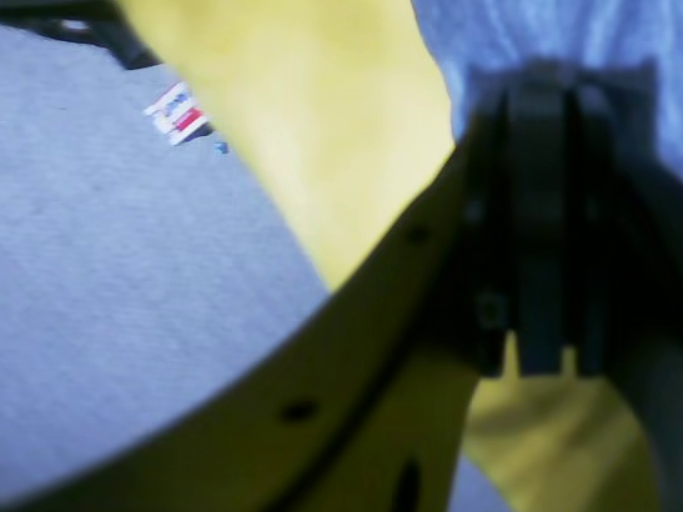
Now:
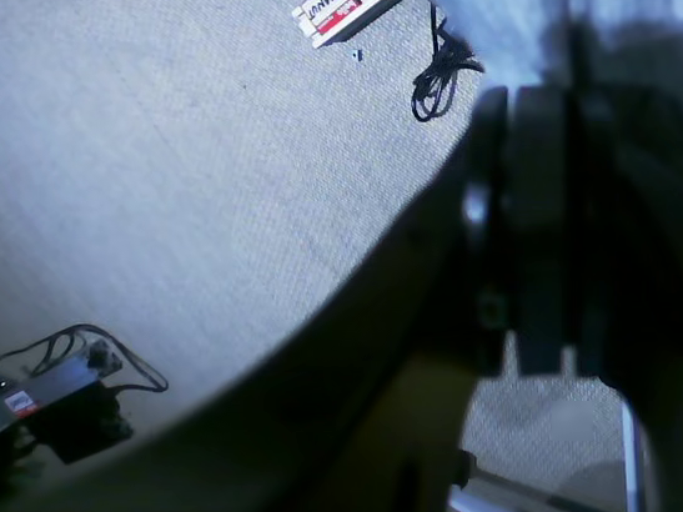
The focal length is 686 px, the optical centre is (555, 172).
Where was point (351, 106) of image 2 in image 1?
[216, 199]
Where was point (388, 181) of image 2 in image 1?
[263, 273]
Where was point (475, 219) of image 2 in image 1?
on the gripper
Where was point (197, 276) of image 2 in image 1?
[54, 397]
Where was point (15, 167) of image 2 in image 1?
out of view
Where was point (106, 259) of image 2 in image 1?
out of view
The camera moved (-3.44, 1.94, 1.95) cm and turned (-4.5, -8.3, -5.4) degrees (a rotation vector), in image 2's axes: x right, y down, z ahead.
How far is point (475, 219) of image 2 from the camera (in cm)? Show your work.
Same point in image 1: it moves with the camera, so can't triangulate
Depth by eye ≈ 8.9 cm
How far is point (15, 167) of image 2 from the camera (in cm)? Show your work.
Same point in image 1: out of view, so can't triangulate
Depth by eye ≈ 122.2 cm
